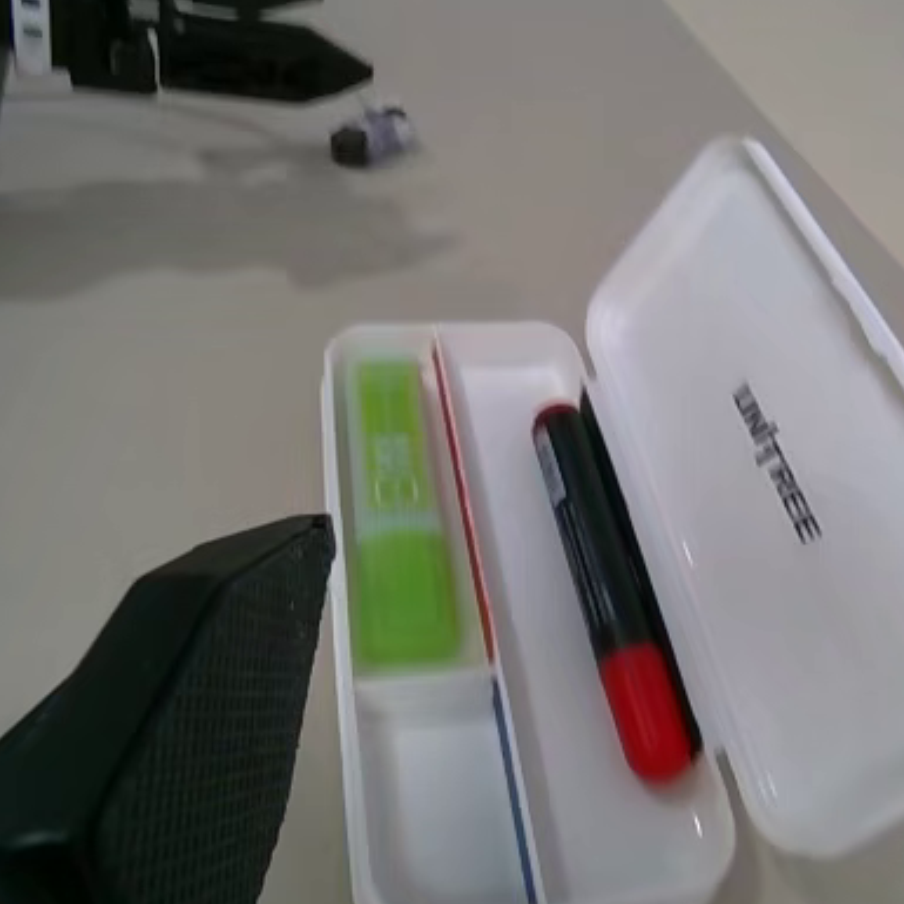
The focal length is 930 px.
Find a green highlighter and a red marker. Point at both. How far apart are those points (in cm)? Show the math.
Green highlighter: pixel (407, 628), depth: about 24.4 cm
Red marker: pixel (630, 658), depth: about 24.0 cm
Gap across the image: about 5.9 cm
Depth gap = 24.4 - 24.0 = 0.4 cm
Straight-line distance = sqrt(gap across the image^2 + depth gap^2) = sqrt(5.9^2 + 0.4^2) = 5.9 cm
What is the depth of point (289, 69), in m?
0.329
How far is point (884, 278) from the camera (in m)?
0.424
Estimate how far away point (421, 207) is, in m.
0.406
